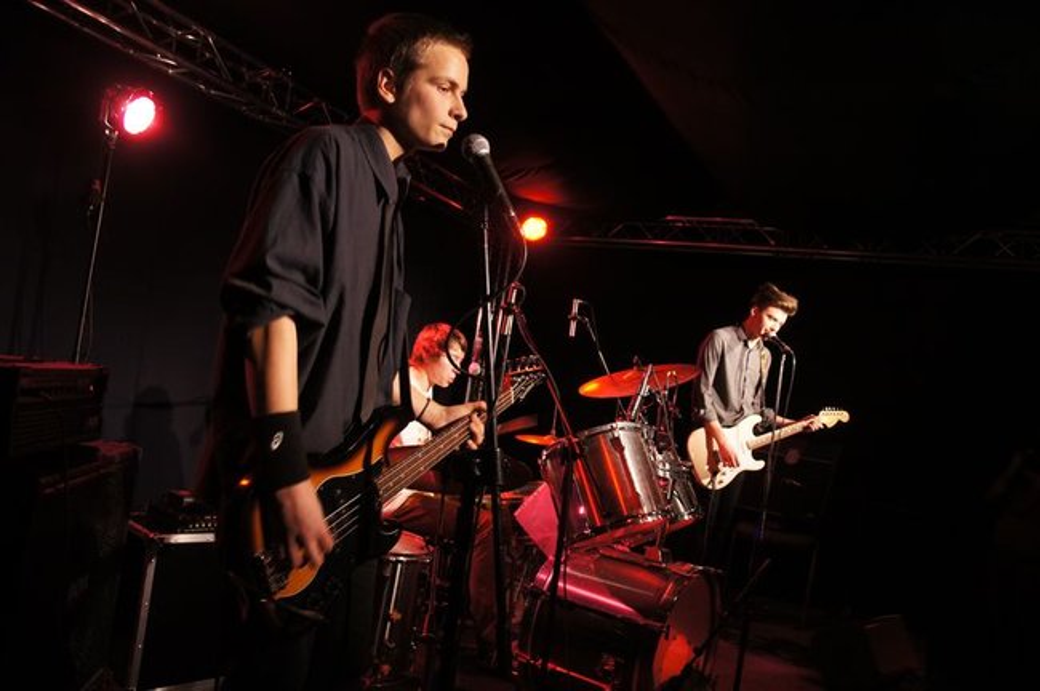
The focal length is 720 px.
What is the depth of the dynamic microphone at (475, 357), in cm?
295.0
